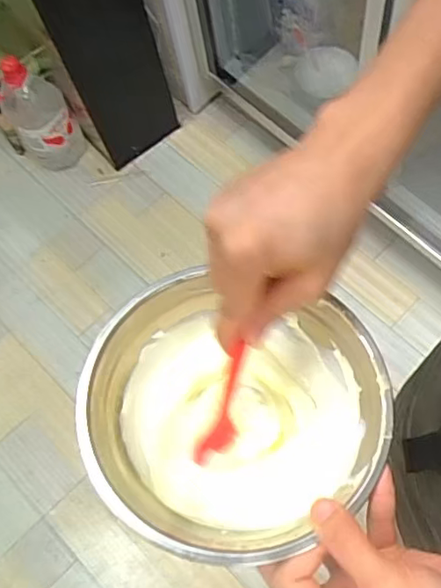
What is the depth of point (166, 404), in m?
0.34
